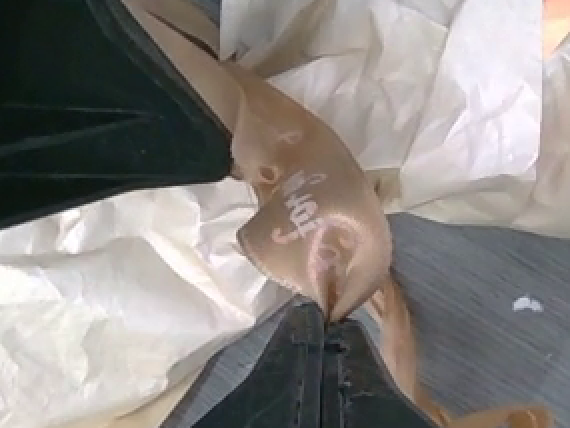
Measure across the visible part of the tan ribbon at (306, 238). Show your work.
True size ≈ 2.5 cm
Opposite edges: (264, 271), (373, 187)
Size in pixels = √((373 − 264)² + (271 − 187)²) = 138 px
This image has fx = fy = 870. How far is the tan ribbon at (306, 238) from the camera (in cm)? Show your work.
Distance from the camera = focal length × true size ÷ size in pixels = 870 × 2.5 ÷ 138 = 15.8 cm
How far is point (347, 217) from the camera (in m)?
0.15
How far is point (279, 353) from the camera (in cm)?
12.2
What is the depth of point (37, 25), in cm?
16.9
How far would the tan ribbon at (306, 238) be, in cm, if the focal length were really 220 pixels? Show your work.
Distance from the camera = focal length × true size ÷ size in pixels = 220 × 2.5 ÷ 138 = 4.0 cm
